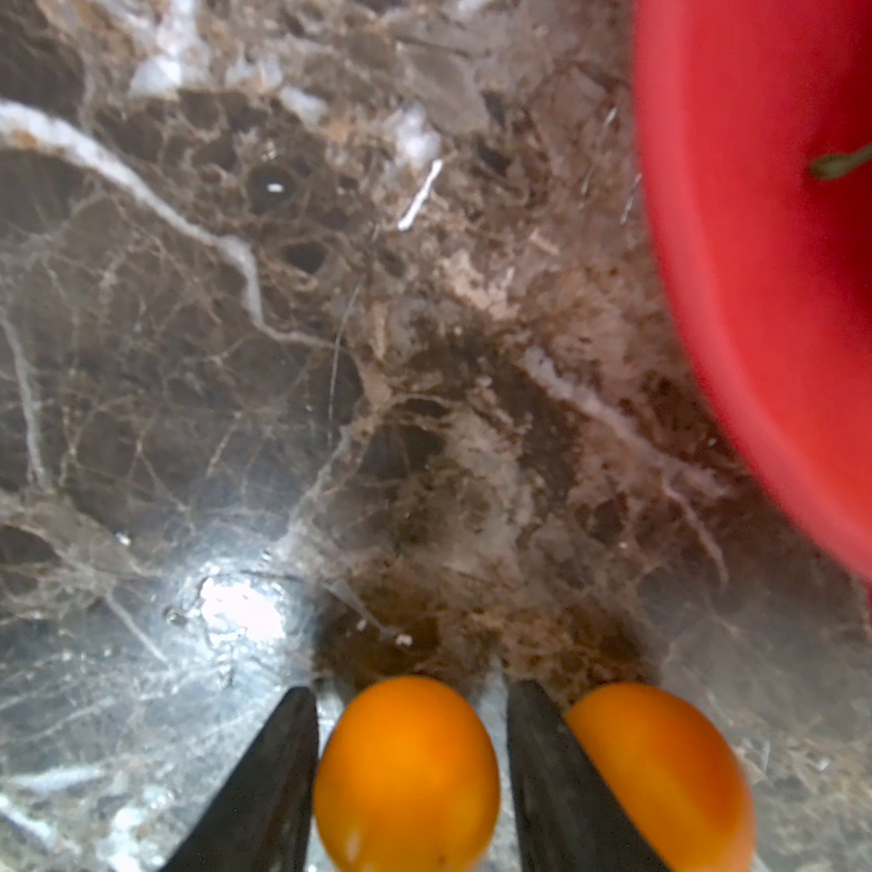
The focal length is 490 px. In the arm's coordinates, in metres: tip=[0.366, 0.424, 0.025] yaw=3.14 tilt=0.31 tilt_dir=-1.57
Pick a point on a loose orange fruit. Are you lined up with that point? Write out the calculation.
Loose orange fruit: pixel (407, 777)
Going straight down, the gripper lands at: (414, 712)
Error right in the image: about -0.001 m
Error up in the image: about 0.003 m
Image right, in the arm's axes = (cos(yaw), sin(yaw)) = (cos(3.14), sin(3.14)) = (-1.000, 0.002)
Image up, in the arm's axes = (-sin(yaw), cos(yaw)) = (-0.002, -1.000)
Move = error right * image right + error up * image up = -0.001 * (-1.000, 0.002) + 0.003 * (-0.002, -1.000) = (0.001, -0.003) m
Target = tip + move = (0.366, 0.424) + (0.001, -0.003) = (0.367, 0.421) m
Length of the move = sqrt(0.001^2 + (-0.003)^2) = 0.003 m
Lined up (within 0.02 m)? 0.003 < 0.02, so yes
